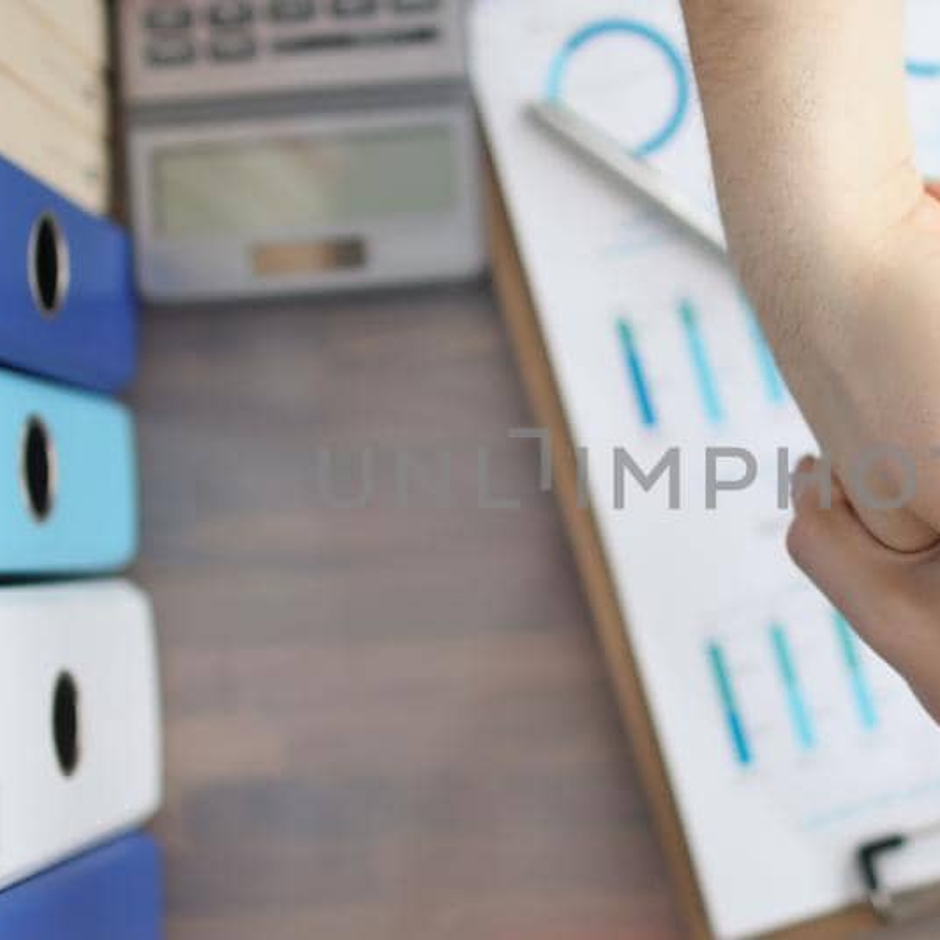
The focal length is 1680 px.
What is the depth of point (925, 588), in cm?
43.9
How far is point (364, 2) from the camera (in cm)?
54.6
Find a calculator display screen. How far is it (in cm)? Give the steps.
Position in the image: (302, 182)
Opposite edges: (152, 196), (454, 168)
Span in pixels = √((454 - 152)² + (196 - 168)²) = 303 px
True span ≈ 9.9 cm
Depth = focal length · true span / span in pixels = 1680 · 9.9 / 303 = 54.9 cm
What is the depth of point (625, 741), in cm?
55.6
